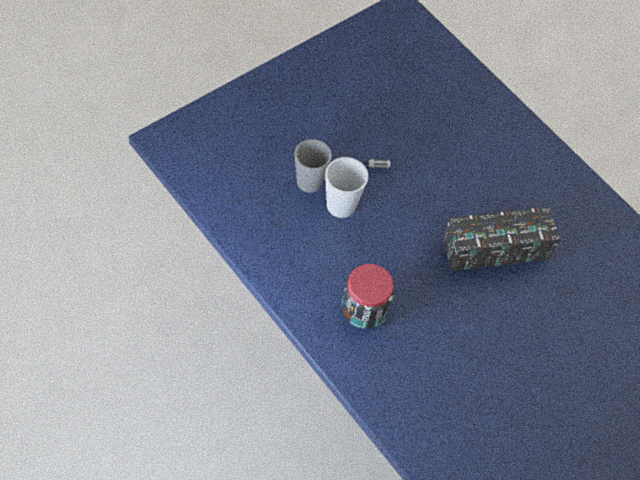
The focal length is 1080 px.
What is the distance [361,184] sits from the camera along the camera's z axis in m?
2.006

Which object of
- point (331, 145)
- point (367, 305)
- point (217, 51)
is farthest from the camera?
point (217, 51)

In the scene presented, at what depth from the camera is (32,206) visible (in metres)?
2.853

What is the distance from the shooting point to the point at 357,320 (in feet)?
6.236

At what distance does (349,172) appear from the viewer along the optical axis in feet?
6.617

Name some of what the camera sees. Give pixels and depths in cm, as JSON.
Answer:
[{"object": "cup", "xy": [344, 180], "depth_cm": 203.7}]

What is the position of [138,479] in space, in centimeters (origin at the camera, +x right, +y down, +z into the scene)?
(-42.1, 55.5, 250.1)

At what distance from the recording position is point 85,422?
256.1 cm

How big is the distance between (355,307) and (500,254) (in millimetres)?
305

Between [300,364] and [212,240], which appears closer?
[212,240]

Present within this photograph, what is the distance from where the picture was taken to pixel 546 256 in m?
2.019

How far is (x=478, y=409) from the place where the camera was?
1866 mm

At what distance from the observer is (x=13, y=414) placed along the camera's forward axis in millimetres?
2556

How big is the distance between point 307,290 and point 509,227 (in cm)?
38.7

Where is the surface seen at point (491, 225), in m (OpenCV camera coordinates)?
(0.314, -0.027, 1.972)

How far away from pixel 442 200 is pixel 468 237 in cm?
15.0

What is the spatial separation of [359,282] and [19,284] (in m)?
1.202

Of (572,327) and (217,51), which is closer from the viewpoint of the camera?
(572,327)
